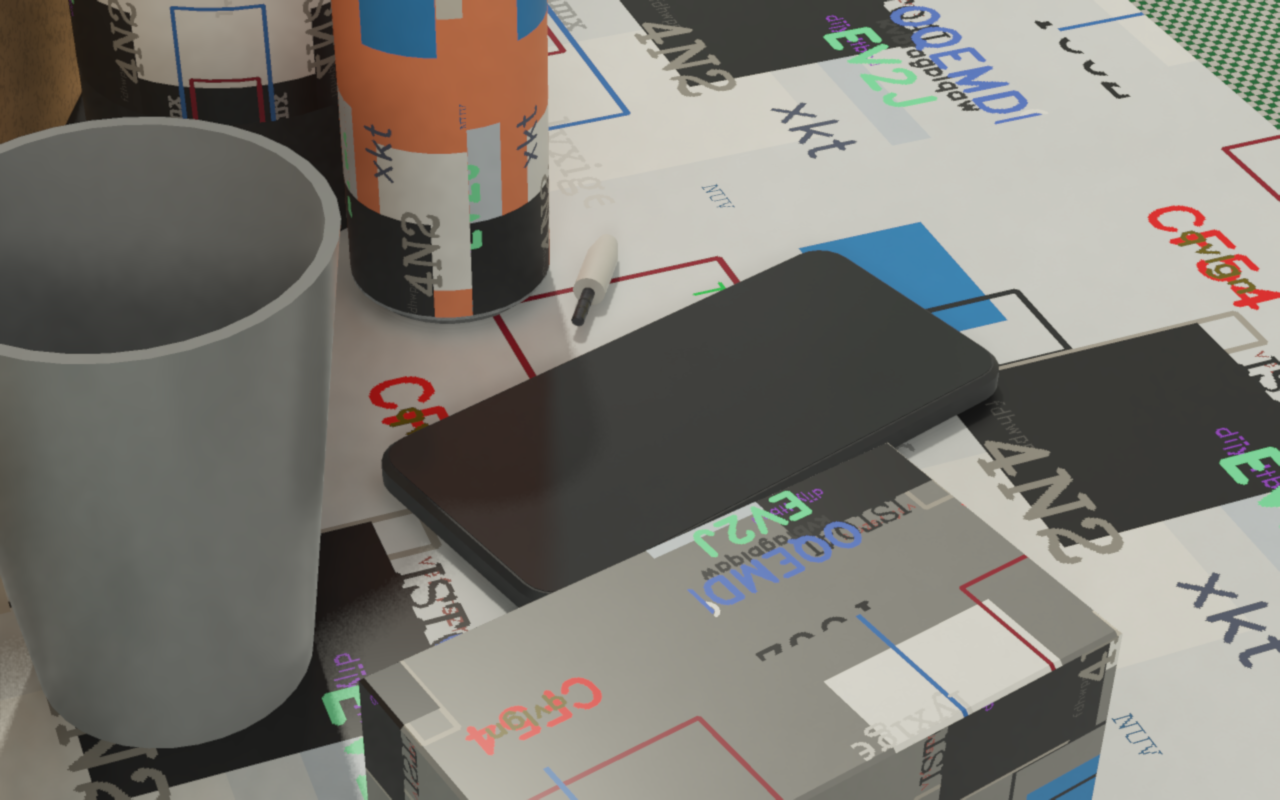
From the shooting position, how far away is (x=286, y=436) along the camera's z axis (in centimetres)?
46.6

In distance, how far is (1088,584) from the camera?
55.1cm

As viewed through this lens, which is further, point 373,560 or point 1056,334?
point 1056,334

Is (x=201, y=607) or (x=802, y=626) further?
(x=201, y=607)

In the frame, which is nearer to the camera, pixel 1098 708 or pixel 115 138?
pixel 1098 708

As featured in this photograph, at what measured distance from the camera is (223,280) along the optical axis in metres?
0.510

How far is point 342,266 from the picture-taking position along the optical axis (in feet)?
2.128

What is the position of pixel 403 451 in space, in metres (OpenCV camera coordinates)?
(-0.056, 0.012, 0.573)

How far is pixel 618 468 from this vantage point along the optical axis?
569mm

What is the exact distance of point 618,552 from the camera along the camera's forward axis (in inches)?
21.47

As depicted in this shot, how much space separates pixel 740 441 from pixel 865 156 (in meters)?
0.149

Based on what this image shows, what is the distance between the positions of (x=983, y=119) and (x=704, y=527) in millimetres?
297

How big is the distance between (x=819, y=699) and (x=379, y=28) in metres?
0.231

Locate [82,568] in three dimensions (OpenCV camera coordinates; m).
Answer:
(-0.108, 0.033, 0.468)

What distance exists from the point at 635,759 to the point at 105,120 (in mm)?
184

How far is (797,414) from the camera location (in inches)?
23.09

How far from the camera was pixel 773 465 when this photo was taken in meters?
0.571
